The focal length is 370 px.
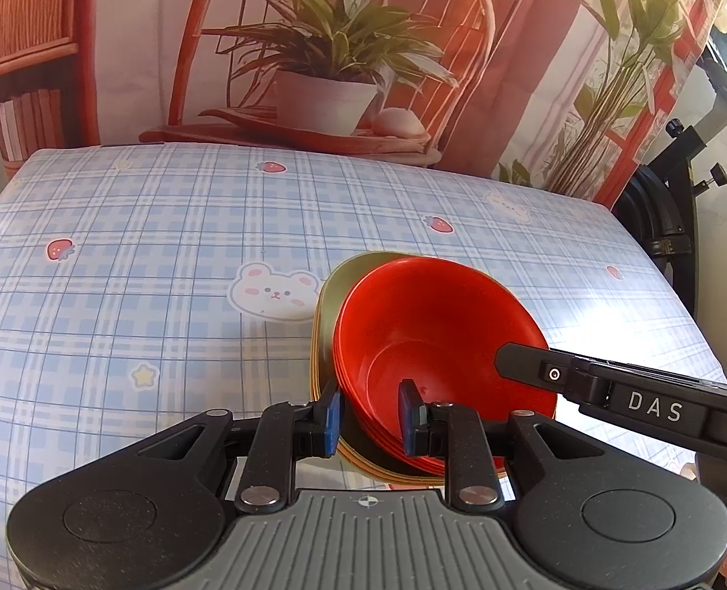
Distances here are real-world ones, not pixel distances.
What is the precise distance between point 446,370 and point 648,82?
2.456ft

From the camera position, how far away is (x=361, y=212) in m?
0.352

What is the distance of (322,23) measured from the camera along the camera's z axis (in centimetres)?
36.8

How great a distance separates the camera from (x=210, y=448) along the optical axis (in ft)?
0.242

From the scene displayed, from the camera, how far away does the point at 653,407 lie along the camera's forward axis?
0.297 feet

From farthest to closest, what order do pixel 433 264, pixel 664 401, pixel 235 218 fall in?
pixel 235 218 → pixel 433 264 → pixel 664 401

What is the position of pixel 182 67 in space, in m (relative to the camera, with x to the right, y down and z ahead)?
(-0.234, -0.294, 0.368)

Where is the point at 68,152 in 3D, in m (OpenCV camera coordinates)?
(-0.360, -0.174, 0.318)

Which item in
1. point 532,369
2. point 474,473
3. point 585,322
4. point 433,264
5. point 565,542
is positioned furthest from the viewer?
point 585,322

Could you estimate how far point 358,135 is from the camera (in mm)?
513

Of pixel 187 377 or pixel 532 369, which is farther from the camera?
pixel 187 377

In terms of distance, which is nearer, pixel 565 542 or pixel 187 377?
pixel 565 542

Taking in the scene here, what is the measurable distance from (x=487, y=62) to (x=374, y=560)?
59.0cm

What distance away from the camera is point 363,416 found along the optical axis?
0.469 feet

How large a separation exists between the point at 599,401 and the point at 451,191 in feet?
1.195

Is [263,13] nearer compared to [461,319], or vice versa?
[461,319]

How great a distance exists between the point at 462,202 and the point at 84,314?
39.9cm

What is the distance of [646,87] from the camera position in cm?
48.7

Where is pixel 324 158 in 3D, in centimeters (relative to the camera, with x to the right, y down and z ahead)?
(-4.7, -16.2, 41.7)

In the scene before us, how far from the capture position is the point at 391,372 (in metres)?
0.198

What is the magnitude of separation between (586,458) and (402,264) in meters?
0.138

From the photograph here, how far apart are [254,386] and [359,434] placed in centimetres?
8.5

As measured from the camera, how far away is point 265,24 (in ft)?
1.161
